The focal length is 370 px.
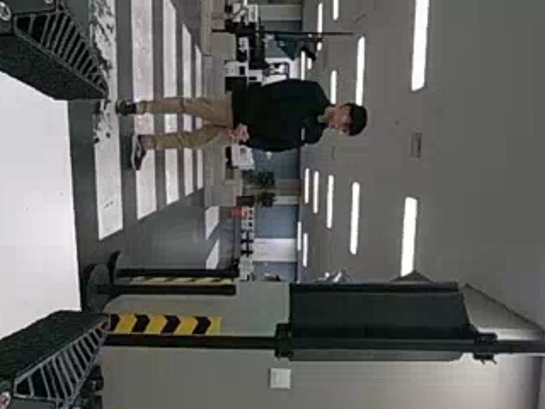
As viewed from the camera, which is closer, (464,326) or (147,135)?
(464,326)

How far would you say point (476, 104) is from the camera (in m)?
2.96

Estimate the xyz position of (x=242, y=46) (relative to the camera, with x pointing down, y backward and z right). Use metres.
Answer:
(-3.649, -8.493, -0.702)

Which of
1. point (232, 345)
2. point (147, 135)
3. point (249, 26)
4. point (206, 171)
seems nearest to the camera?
point (232, 345)

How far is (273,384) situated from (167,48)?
3419 millimetres

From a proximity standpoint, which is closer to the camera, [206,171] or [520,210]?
[520,210]

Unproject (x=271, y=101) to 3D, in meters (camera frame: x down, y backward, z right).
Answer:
(-0.794, -2.852, -0.012)

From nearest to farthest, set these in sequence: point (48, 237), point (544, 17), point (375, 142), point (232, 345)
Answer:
point (48, 237) < point (232, 345) < point (544, 17) < point (375, 142)

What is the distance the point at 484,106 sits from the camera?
2.86m

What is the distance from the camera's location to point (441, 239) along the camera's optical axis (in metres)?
3.48

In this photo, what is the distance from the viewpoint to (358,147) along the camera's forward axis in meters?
6.45

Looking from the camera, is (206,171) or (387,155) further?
(206,171)

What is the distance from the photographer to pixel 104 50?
7.667 feet

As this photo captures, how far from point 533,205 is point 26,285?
105.98 inches

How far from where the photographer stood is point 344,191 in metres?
7.28

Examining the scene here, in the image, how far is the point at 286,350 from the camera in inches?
56.23

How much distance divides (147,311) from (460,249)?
8.242 feet

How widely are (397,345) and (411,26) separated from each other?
3.90 metres

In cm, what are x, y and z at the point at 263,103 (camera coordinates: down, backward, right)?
(-79.0, -287.9, -7.8)

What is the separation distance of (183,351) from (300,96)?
1.96 m

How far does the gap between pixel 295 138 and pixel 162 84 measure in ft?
5.49

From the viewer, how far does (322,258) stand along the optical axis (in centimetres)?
936.8

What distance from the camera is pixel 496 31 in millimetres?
2719
